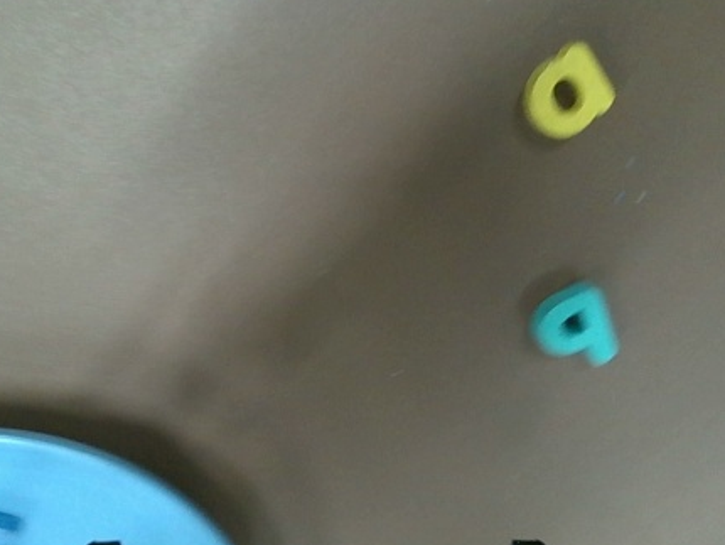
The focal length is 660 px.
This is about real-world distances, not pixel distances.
Measured point to point, the spot at column 346, row 9 and the spot at column 626, row 46 are 9 centimeters apart.
Relative to the camera, the spot at column 626, row 46 sits at a depth of 22 centimeters.
Of the spot at column 346, row 9 and the spot at column 634, row 387, the more distant from the viewpoint is the spot at column 634, row 387.
The camera is separated from the spot at column 314, row 218 by 22 centimeters.
